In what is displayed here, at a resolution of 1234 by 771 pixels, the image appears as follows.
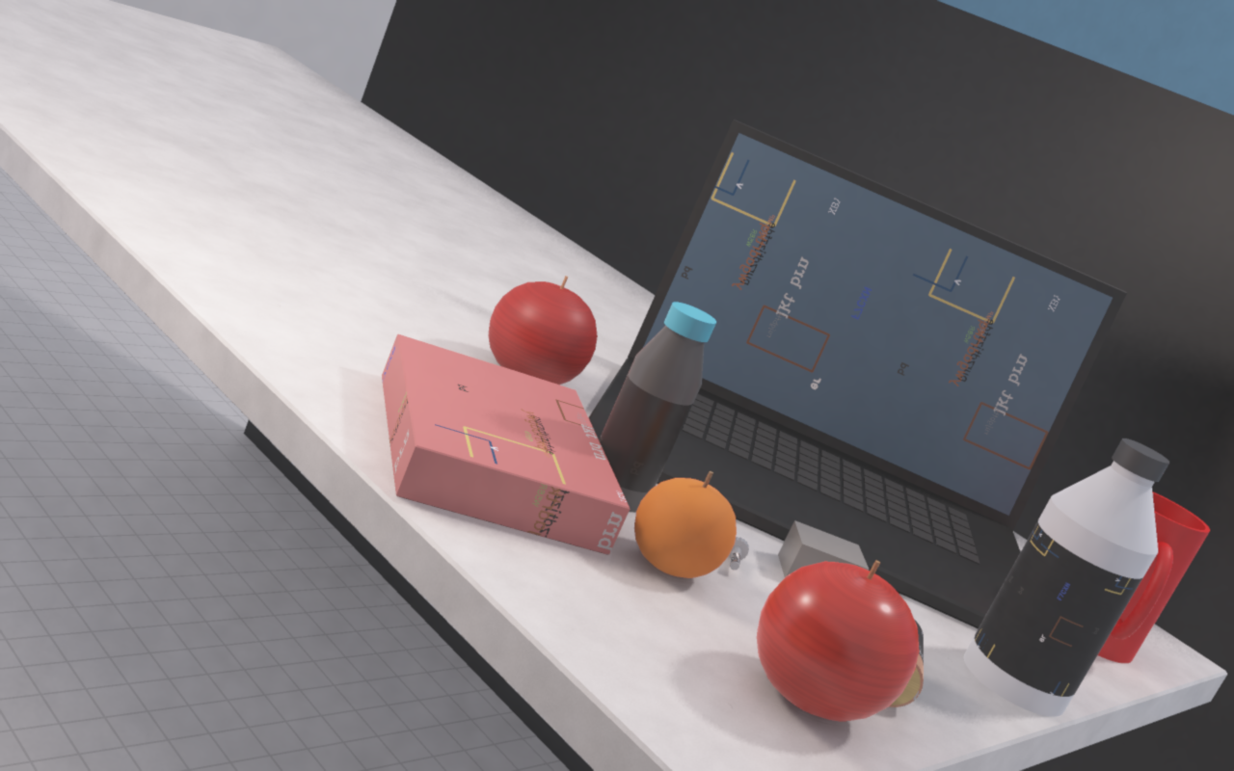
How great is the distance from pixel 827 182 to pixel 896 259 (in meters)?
0.086

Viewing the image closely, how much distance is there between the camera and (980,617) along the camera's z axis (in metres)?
0.927

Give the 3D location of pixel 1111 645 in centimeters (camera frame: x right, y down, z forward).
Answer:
(35.3, 18.6, 97.7)

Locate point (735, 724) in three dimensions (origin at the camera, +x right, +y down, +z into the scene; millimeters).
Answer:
(58, 167, 673)

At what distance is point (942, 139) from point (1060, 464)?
1.206 feet

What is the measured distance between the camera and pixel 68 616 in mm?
1640

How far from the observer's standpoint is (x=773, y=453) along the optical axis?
1.074 metres

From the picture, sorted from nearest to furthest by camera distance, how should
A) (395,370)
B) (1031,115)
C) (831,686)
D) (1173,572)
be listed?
(831,686) → (395,370) → (1173,572) → (1031,115)

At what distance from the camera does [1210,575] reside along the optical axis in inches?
49.24

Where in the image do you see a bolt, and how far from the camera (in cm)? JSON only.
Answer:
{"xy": [738, 552], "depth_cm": 85.6}

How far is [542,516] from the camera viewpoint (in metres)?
0.779

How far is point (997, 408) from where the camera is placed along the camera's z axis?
45.08 inches

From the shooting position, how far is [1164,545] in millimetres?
942

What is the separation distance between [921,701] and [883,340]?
1.398ft

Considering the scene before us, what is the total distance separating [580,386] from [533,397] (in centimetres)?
17.6

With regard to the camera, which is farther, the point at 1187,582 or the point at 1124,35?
the point at 1124,35

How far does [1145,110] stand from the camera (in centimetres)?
131.2

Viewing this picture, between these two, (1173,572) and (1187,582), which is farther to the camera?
(1187,582)
